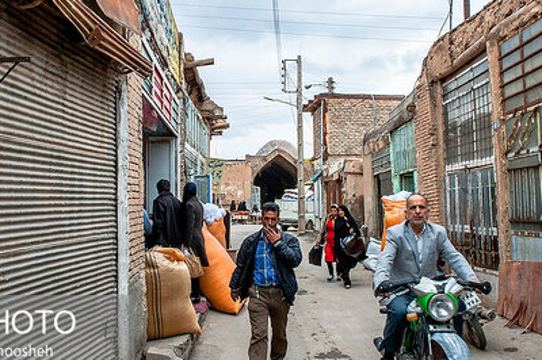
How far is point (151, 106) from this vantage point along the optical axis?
22.1ft

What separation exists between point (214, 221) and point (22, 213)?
5485 mm

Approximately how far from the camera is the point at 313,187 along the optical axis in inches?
1148

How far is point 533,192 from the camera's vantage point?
6865mm

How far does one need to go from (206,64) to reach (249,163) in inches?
960

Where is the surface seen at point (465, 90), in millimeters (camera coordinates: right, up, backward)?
(3250, 1510, -8991)

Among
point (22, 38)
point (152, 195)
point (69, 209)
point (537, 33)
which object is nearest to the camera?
point (22, 38)

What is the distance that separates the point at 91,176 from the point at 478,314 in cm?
374

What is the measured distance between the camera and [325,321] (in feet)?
23.9

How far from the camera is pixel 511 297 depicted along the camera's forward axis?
7.01 meters

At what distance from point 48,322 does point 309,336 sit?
3.77m

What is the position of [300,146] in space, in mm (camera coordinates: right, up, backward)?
(1289, 1481, -23860)

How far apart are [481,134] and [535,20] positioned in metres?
2.12

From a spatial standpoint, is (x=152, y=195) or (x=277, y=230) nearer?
(x=277, y=230)

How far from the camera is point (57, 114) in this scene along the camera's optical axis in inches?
142

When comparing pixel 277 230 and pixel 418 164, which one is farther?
pixel 418 164

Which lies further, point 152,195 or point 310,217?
point 310,217

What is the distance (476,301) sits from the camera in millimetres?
3845

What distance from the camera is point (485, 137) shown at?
8255mm

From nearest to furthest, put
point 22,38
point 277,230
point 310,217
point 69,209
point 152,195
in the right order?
point 22,38 → point 69,209 → point 277,230 → point 152,195 → point 310,217

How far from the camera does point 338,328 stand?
689 centimetres

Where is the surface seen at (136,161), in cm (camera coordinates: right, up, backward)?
(-133, 18, -528)

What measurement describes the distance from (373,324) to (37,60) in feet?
17.5
